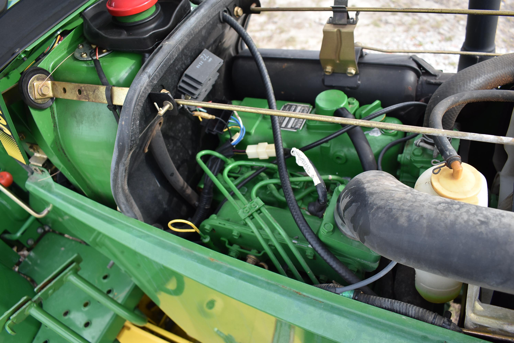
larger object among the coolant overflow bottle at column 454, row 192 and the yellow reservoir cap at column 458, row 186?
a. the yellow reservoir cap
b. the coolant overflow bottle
b
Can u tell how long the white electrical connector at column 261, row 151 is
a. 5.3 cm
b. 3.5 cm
a
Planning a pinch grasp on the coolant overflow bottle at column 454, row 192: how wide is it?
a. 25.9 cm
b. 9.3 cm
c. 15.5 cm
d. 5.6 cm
b
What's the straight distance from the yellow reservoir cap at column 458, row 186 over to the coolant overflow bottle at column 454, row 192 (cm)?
0.9 cm
